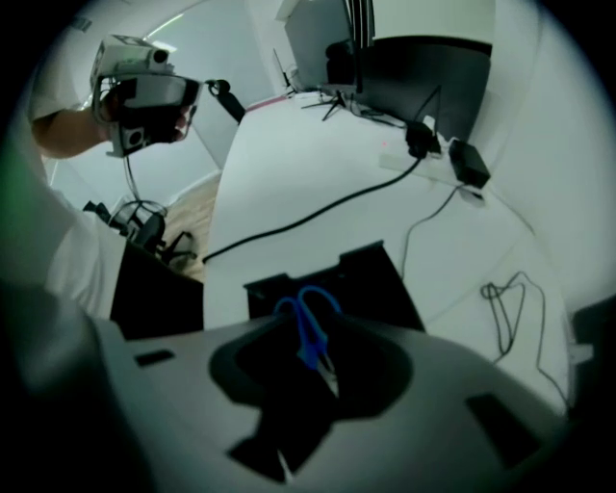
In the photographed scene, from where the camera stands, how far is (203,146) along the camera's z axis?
1548 mm

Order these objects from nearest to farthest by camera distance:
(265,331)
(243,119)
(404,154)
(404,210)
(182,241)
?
(265,331), (404,210), (404,154), (243,119), (182,241)

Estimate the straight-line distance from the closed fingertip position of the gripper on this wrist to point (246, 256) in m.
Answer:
0.12

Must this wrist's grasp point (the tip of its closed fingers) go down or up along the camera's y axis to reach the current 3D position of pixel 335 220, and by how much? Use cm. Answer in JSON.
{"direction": "up", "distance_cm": 8.5}

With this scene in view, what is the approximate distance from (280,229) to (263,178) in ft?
0.53

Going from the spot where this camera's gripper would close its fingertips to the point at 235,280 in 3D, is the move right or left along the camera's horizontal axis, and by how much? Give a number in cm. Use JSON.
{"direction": "left", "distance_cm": 9.4}

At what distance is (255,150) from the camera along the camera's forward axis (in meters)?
0.38

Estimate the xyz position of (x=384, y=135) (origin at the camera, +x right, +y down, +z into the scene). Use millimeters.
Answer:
(196, -287, 311)

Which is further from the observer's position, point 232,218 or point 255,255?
point 232,218

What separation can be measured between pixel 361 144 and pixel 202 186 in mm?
2576

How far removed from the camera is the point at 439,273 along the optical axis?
13.7 cm

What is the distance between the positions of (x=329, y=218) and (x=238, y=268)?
0.14 metres

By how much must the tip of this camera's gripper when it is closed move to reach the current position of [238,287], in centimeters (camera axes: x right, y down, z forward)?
(-8.7, 0.4, 6.4)

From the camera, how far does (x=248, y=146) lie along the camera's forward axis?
0.41 meters

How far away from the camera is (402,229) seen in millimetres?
172

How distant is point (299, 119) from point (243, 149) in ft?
0.87

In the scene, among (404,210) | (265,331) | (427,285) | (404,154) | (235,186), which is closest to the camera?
(265,331)

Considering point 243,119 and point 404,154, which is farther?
point 243,119

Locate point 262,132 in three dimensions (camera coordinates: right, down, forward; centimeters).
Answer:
(-19.3, -43.6, 47.5)

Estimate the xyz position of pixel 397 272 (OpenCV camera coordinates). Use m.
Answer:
(0.070, 0.025, 0.107)

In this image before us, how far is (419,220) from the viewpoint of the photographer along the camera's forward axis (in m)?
0.17

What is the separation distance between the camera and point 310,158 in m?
0.29

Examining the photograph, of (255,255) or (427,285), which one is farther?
(255,255)

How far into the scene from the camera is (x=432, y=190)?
19.5 centimetres

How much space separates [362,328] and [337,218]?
153 mm

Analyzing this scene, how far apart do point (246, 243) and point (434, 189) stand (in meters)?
0.32

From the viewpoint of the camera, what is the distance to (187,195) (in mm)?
1918
